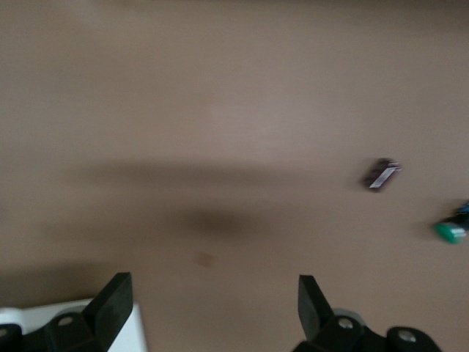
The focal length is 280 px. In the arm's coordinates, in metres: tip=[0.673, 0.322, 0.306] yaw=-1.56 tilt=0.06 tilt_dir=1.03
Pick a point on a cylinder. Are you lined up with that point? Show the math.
Cylinder: pixel (381, 174)
Spot straight below the gripper: (238, 197)
Error right in the picture ≈ 0.221 m
Error up in the picture ≈ 0.040 m
Picture right, in the arm's axes = (cos(yaw), sin(yaw)) = (cos(-1.56), sin(-1.56)) = (0.011, -1.000)
Picture up, in the arm's axes = (-sin(yaw), cos(yaw)) = (1.000, 0.011)
Move = error right × picture right + error up × picture up = 0.221 × (0.011, -1.000) + 0.040 × (1.000, 0.011) = (0.042, -0.221) m
New position = tip + move = (0.673, 0.322) + (0.042, -0.221) = (0.715, 0.101) m
Length of the move = √(0.042² + (-0.221)²) = 0.225 m
Lined up (within 0.02 m)? 0.225 ≥ 0.02, so no
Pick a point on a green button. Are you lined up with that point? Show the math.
Green button: pixel (448, 230)
Spot straight below the gripper: (238, 197)
Error right in the picture ≈ 0.328 m
Error up in the picture ≈ -0.051 m
Picture right, in the arm's axes = (cos(yaw), sin(yaw)) = (cos(-1.56), sin(-1.56)) = (0.011, -1.000)
Picture up, in the arm's axes = (-sin(yaw), cos(yaw)) = (1.000, 0.011)
Move = error right × picture right + error up × picture up = 0.328 × (0.011, -1.000) + (-0.051) × (1.000, 0.011) = (-0.047, -0.329) m
New position = tip + move = (0.673, 0.322) + (-0.047, -0.329) = (0.626, -0.007) m
Length of the move = √((-0.047)² + (-0.329)²) = 0.332 m
Lined up (within 0.02 m)? 0.332 ≥ 0.02, so no
